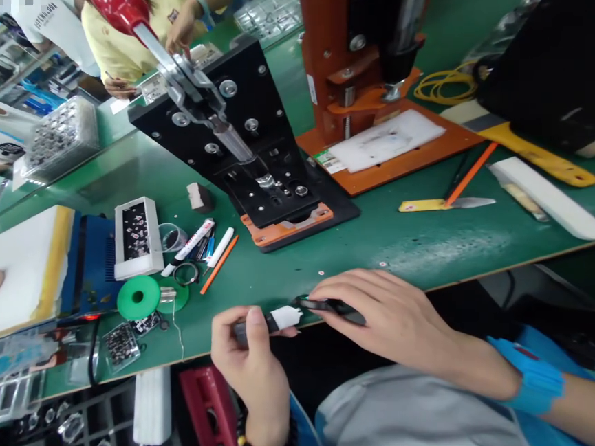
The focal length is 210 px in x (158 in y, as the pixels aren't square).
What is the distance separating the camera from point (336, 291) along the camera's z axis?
8.86 inches

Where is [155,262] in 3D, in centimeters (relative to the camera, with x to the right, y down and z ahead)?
(-23.9, 9.0, 32.0)

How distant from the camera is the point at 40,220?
10.07 inches

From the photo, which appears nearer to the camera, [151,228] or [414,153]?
[414,153]

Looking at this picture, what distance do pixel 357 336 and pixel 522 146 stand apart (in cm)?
33.2

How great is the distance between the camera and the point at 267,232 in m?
0.298

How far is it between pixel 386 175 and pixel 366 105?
0.111 metres

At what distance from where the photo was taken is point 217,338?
21.2cm

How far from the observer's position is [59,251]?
0.779 ft

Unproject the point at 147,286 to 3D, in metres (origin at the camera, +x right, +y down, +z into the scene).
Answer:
(-0.205, 0.118, 0.259)

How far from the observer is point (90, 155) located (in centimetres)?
53.6

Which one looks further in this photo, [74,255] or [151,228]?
[151,228]

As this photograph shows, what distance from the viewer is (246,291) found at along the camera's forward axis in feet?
0.990

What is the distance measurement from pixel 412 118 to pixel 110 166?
71.0 centimetres

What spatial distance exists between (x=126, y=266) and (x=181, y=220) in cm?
14.3

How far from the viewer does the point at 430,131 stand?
0.306 meters

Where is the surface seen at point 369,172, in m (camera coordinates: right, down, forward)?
(0.091, -0.090, 0.313)

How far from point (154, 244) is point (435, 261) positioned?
1.314ft

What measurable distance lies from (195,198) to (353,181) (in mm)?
253

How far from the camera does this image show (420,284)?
0.274 metres
